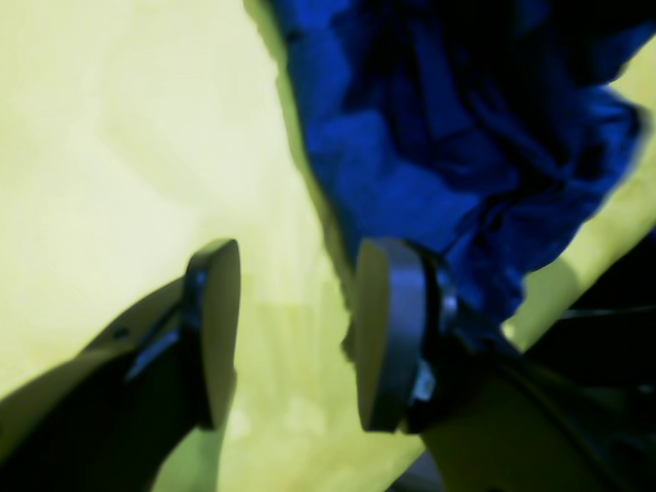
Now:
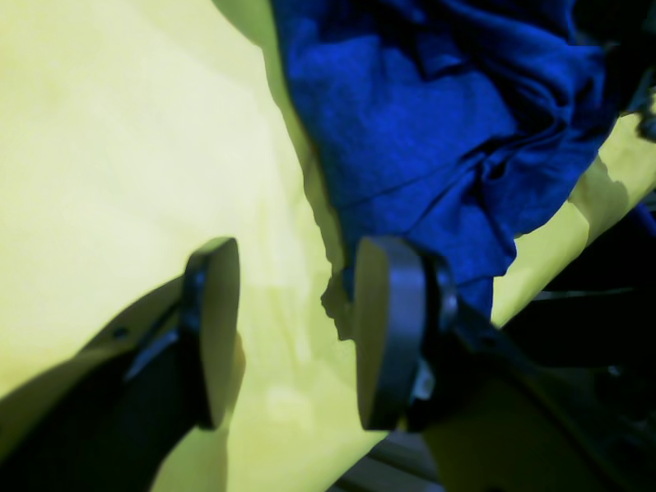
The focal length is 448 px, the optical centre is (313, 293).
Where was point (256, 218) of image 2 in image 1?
[269, 240]
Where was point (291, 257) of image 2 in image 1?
[301, 277]
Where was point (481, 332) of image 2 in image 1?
on the gripper
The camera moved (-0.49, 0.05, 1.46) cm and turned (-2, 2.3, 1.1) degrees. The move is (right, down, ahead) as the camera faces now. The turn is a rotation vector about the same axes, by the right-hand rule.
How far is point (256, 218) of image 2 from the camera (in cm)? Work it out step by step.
Same point in image 1: (269, 240)
Lens distortion: small
With the camera's turn undone = (269, 240) rotated by (2, -2.3, -1.1) degrees = (249, 225)
Parallax in x = 249 - 256 = -7 px, too small to triangulate
Estimated depth ≈ 18.0 cm
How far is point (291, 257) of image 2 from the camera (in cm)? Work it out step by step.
Same point in image 1: (301, 277)
Lens distortion: small
With the camera's turn undone = (301, 277) rotated by (2, -2.3, -1.1) degrees = (282, 262)
Parallax in x = 282 - 291 = -9 px, too small to triangulate
Estimated depth ≈ 19.0 cm
